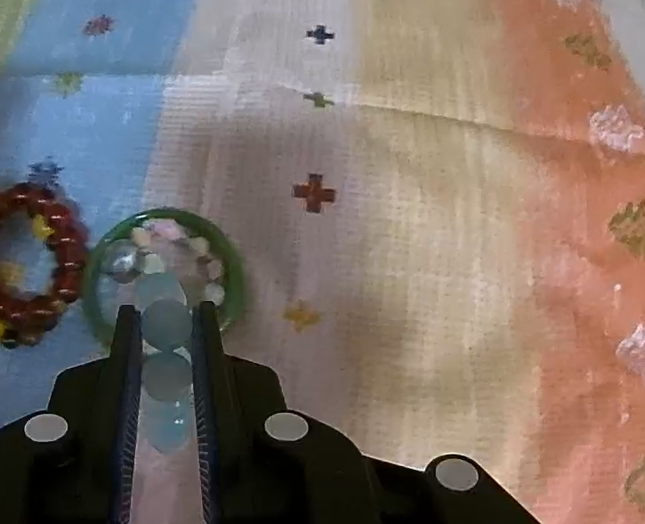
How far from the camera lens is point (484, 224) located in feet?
0.877

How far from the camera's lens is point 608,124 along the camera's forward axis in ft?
1.006

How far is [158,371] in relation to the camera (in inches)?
4.81

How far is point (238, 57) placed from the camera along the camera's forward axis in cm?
29.4

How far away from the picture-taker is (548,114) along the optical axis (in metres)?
0.303

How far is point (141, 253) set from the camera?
0.242m

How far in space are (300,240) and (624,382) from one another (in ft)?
0.601

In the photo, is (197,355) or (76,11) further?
(76,11)

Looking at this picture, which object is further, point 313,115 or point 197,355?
point 313,115

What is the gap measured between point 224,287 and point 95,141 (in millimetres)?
109

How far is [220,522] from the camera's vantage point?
2.80 inches

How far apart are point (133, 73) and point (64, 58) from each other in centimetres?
5.0

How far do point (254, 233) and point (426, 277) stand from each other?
8.3 centimetres

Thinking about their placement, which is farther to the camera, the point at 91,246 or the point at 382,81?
the point at 382,81

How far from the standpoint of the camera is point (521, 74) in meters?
0.314

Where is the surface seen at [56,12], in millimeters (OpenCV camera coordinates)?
(-171, -166, 303)

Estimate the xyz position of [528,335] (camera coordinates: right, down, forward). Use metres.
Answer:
(0.101, 0.037, 0.249)
